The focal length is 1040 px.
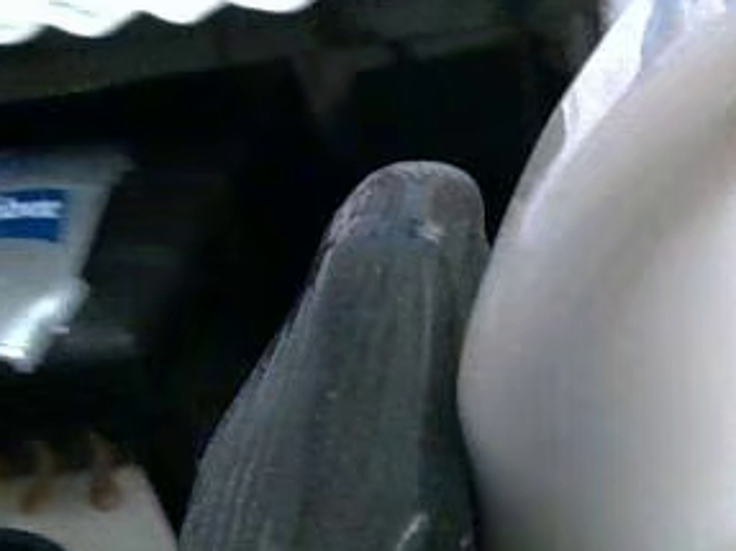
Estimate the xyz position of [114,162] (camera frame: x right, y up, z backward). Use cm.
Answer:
(-20.2, 9.1, -85.6)

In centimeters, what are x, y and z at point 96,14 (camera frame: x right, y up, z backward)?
(-16.5, 16.1, -65.1)

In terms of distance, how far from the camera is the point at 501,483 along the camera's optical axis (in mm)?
63

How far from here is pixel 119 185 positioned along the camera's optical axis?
84.5cm

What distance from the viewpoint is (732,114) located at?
0.236ft

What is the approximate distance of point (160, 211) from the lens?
831 millimetres

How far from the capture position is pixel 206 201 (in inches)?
33.83

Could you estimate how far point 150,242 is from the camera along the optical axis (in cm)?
80.7

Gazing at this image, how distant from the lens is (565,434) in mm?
59

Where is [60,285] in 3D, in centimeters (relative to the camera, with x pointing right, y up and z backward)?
(-21.5, -0.7, -75.9)

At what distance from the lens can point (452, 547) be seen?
6.0 centimetres

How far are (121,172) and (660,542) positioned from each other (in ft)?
2.711

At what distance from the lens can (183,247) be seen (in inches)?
32.18
